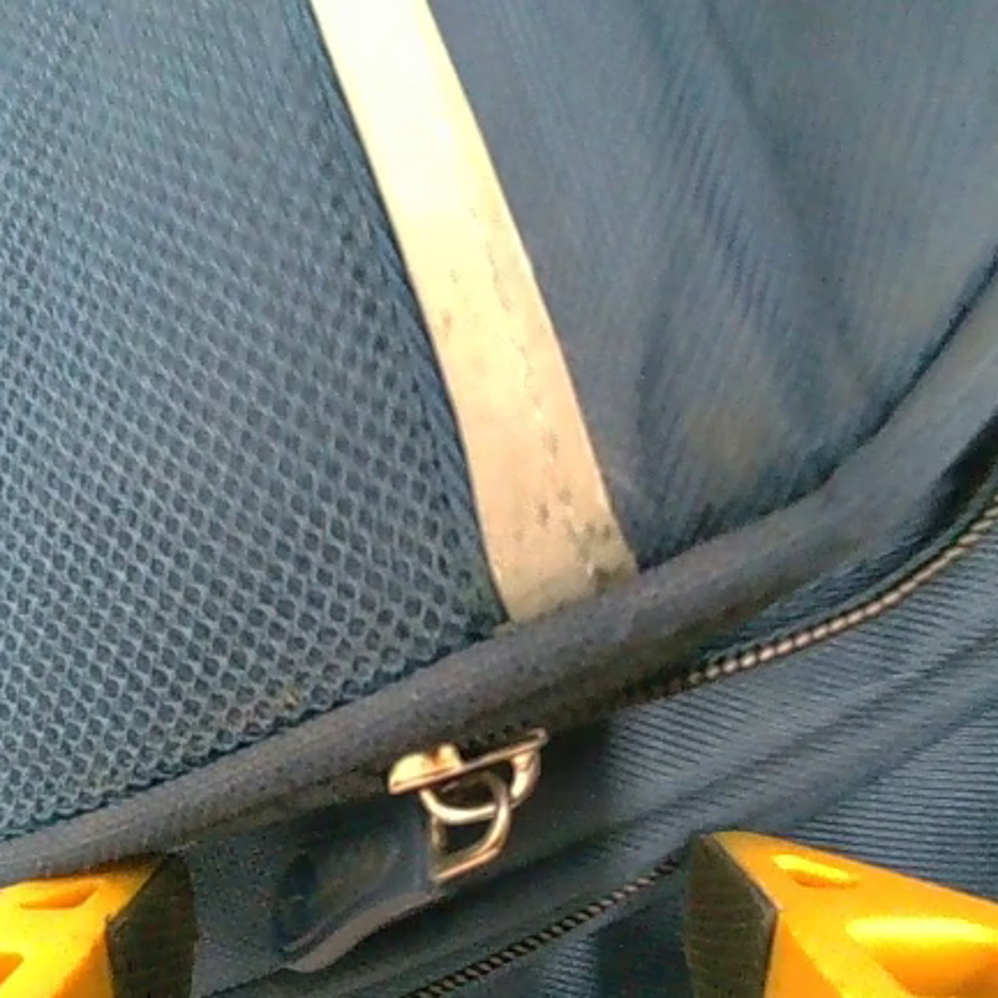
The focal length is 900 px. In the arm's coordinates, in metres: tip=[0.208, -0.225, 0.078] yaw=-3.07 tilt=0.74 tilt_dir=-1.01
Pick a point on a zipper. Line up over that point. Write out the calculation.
Zipper: at (423, 772)
Going straight down, the gripper lands at: (430, 877)
Gap right in the picture: about 0.006 m
Gap up in the picture: about 0.012 m
Picture right, in the arm's axes = (cos(yaw), sin(yaw)) = (cos(-3.07), sin(-3.07)) = (-0.997, -0.072)
Picture up, in the arm's axes = (-sin(yaw), cos(yaw)) = (0.072, -0.997)
Move = gap right * picture right + gap up * picture up = 0.006 * (-0.997, -0.072) + 0.012 * (0.072, -0.997) = (-0.005, -0.012) m
New position = tip + move = (0.208, -0.225) + (-0.005, -0.012) = (0.203, -0.237) m
Distance to move = sqrt((-0.005)^2 + (-0.012)^2) = 0.013 m
Lined up before the move (within 0.02 m)? 0.013 < 0.02, so yes
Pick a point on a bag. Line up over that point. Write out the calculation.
Bag: at (410, 463)
Going straight down, the gripper lands at: (430, 877)
Gap right in the picture: about 0.008 m (measured in the arm's xy plane; from this camera angle, the point appears left of the landing spot)
Gap up in the picture: about 0.038 m
Picture right, in the arm's axes = (cos(yaw), sin(yaw)) = (cos(-3.07), sin(-3.07)) = (-0.997, -0.072)
Picture up, in the arm's axes = (-sin(yaw), cos(yaw)) = (0.072, -0.997)
Move = gap right * picture right + gap up * picture up = 0.008 * (-0.997, -0.072) + 0.038 * (0.072, -0.997) = (-0.005, -0.038) m
New position = tip + move = (0.208, -0.225) + (-0.005, -0.038) = (0.203, -0.263) m
Distance to move = sqrt((-0.005)^2 + (-0.038)^2) = 0.038 m
Lined up before the move (within 0.02 m)? 0.038 >= 0.02, so no
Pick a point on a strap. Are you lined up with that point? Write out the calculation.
Strap: at (553, 532)
Going straight down, the gripper lands at: (430, 877)
Gap right in the picture: about 0.019 m
Gap up in the picture: about 0.031 m
Picture right, in the arm's axes = (cos(yaw), sin(yaw)) = (cos(-3.07), sin(-3.07)) = (-0.997, -0.072)
Picture up, in the arm's axes = (-sin(yaw), cos(yaw)) = (0.072, -0.997)
Move = gap right * picture right + gap up * picture up = 0.019 * (-0.997, -0.072) + 0.031 * (0.072, -0.997) = (-0.017, -0.032) m
New position = tip + move = (0.208, -0.225) + (-0.017, -0.032) = (0.191, -0.257) m
Distance to move = sqrt((-0.017)^2 + (-0.032)^2) = 0.036 m
Lined up (within 0.02 m)? 0.036 >= 0.02, so no
